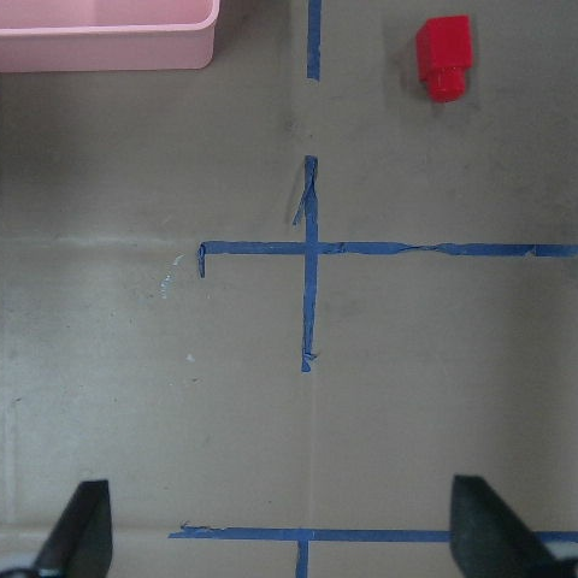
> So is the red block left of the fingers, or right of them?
right
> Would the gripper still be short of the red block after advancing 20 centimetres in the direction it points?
yep
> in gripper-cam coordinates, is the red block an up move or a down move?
up
